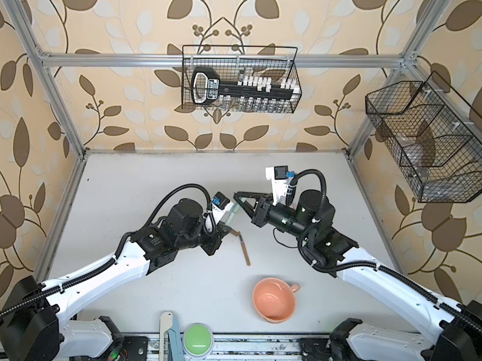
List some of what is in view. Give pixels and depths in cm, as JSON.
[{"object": "beige blue flat tool", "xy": [170, 331], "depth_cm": 75.7}, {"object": "peach ceramic mug", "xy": [276, 298], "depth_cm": 83.2}, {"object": "black white remote tool", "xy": [206, 86], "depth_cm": 84.4}, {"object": "green round button", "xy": [199, 339], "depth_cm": 75.3}]
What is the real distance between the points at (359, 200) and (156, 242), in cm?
85.8
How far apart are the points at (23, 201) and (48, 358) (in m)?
0.578
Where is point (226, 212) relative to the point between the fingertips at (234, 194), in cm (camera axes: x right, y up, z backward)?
-2.5, -3.8, 5.3
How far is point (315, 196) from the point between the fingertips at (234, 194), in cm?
20.6
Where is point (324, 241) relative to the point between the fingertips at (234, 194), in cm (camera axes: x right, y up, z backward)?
17.4, -9.2, 13.0
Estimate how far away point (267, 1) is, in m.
0.810
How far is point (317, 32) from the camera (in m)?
0.876
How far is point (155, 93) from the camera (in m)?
1.033
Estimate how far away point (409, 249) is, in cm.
93.2
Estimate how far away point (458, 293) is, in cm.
75.4
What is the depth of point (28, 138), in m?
0.914
